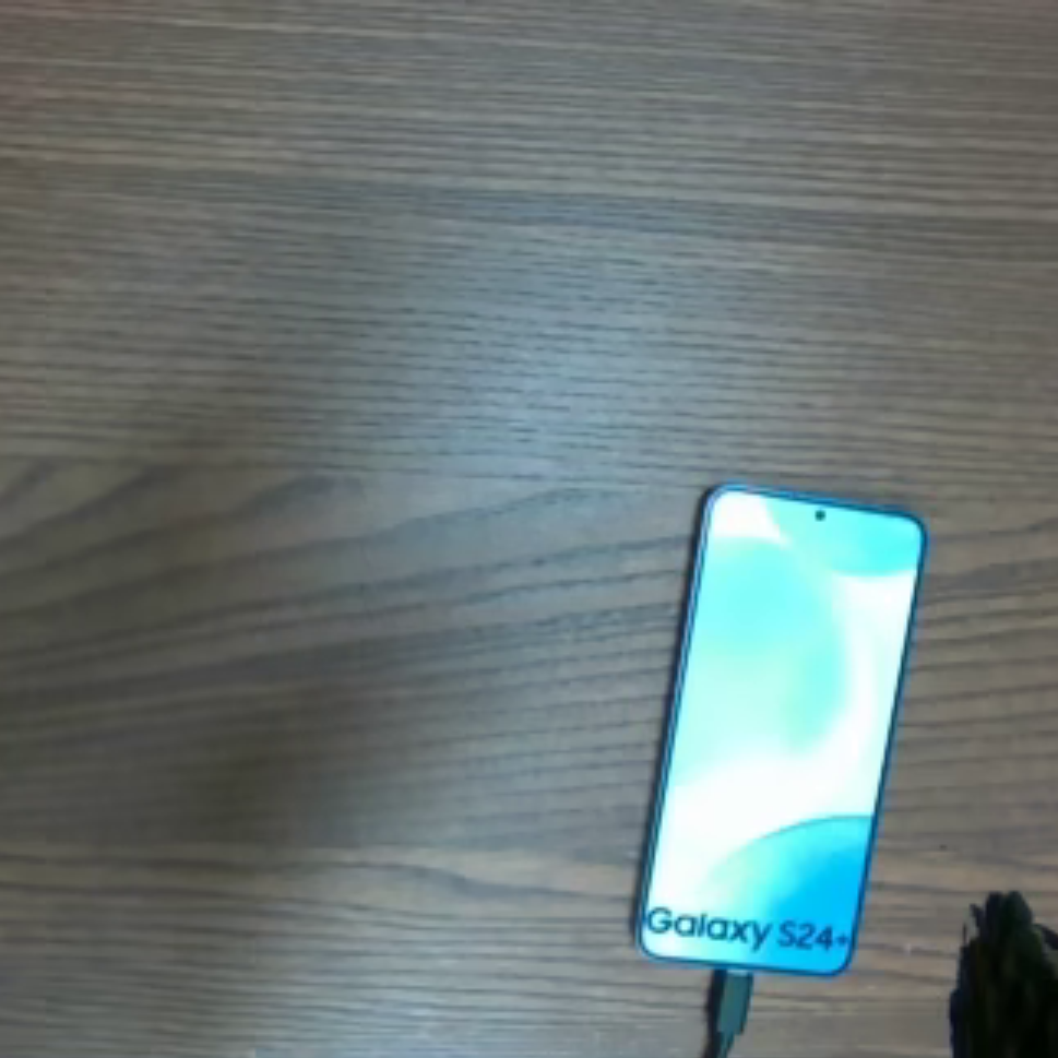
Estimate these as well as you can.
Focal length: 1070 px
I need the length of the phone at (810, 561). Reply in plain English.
Judging from the image, the phone at (810, 561) is about 15.7 cm long.
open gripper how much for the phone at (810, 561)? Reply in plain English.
The breadth of the phone at (810, 561) is about 7.5 cm.
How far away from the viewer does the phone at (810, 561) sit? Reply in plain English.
The range from the camera to the phone at (810, 561) is 34.3 cm.
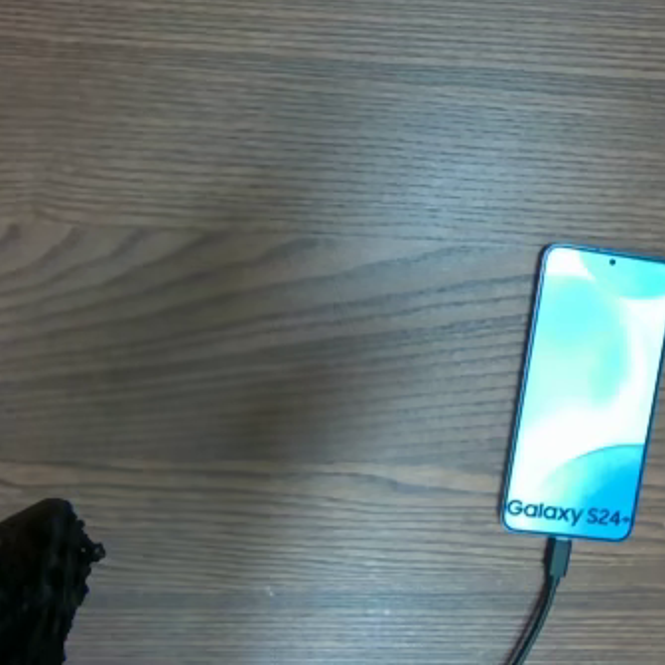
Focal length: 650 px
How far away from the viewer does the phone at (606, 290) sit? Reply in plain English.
The range from the camera to the phone at (606, 290) is 34.3 cm.
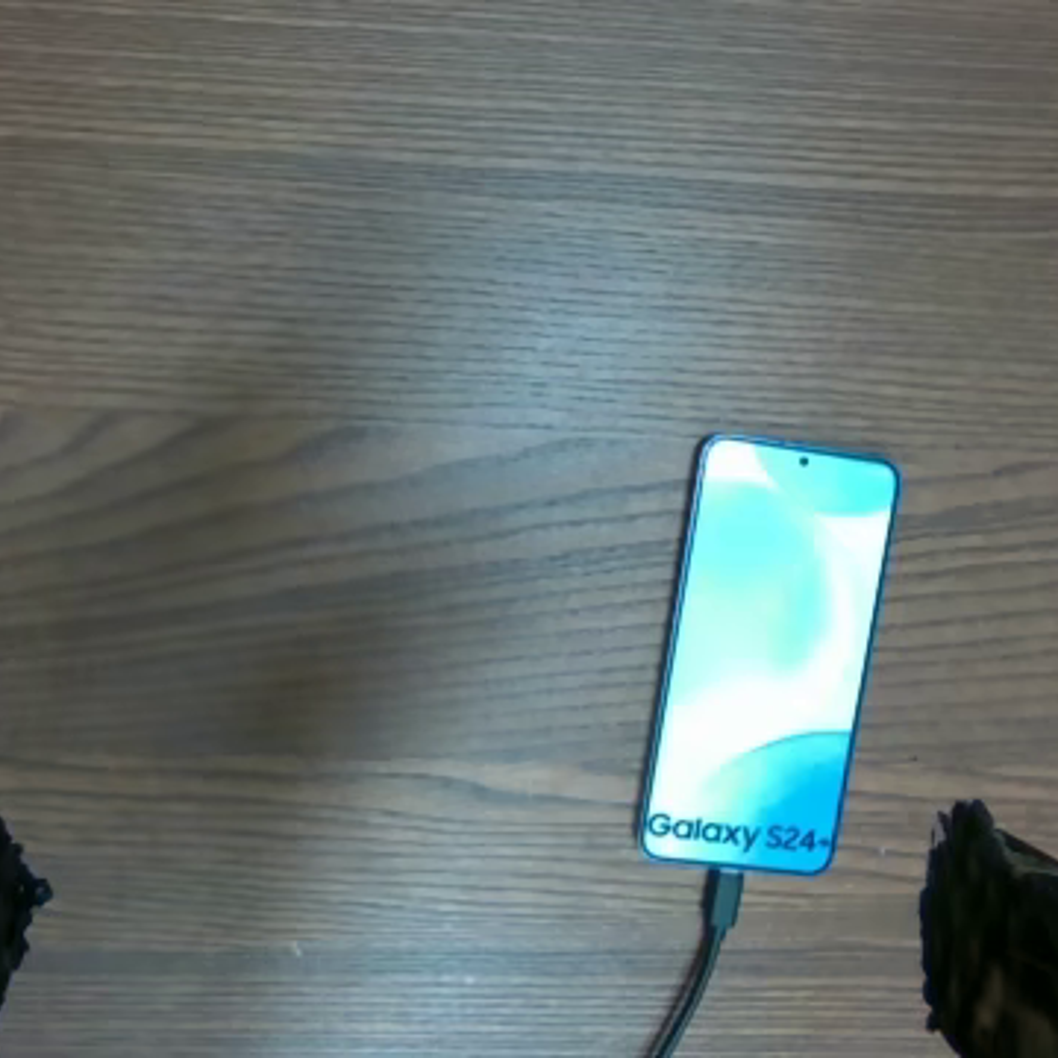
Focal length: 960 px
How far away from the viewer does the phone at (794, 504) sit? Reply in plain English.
The range from the camera to the phone at (794, 504) is 34.3 cm.
